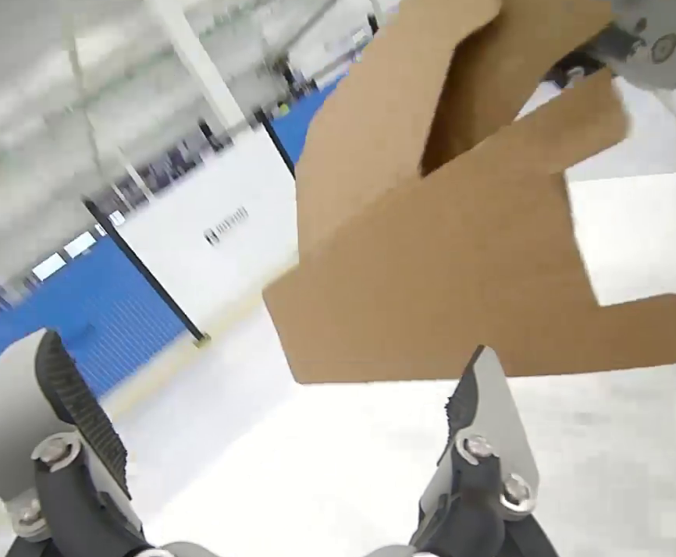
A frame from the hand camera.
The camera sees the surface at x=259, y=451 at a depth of 450 millimetres.
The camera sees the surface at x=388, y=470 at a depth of 347 millimetres.
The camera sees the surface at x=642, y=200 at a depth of 522 millimetres.
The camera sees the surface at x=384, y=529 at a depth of 295 millimetres.
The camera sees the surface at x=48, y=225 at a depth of 4234 millimetres.
